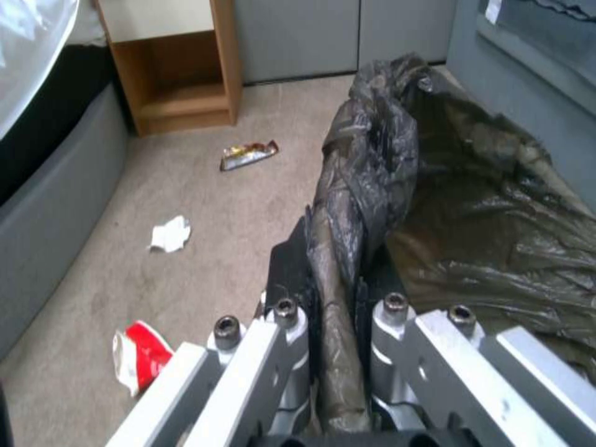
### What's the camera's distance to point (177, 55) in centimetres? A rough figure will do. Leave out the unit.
134

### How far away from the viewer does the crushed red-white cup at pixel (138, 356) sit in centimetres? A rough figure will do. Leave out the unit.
55

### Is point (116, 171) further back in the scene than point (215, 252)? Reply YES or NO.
YES

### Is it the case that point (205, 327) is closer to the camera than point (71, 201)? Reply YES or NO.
YES

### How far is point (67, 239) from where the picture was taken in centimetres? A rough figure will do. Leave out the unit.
78

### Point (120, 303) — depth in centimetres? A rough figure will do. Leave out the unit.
71

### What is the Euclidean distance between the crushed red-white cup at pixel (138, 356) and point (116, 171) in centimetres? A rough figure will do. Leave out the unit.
63

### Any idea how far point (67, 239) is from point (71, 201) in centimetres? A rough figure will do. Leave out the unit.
8

